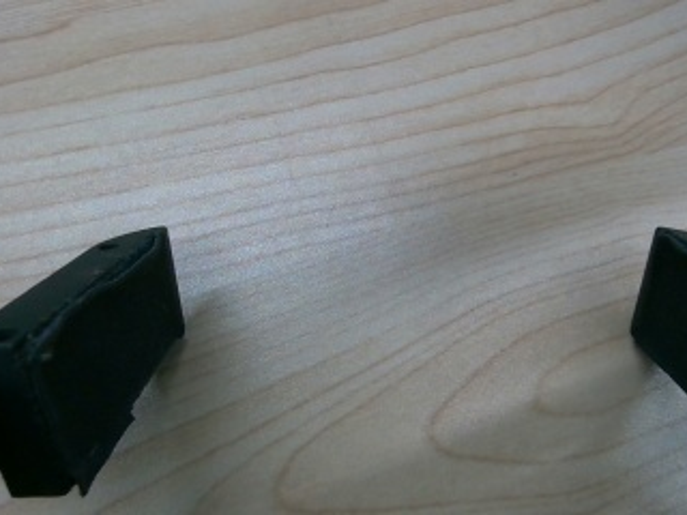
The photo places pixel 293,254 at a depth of 116 millimeters.
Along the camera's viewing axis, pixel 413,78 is 132 millimeters out.
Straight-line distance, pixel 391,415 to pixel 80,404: 61 millimeters.
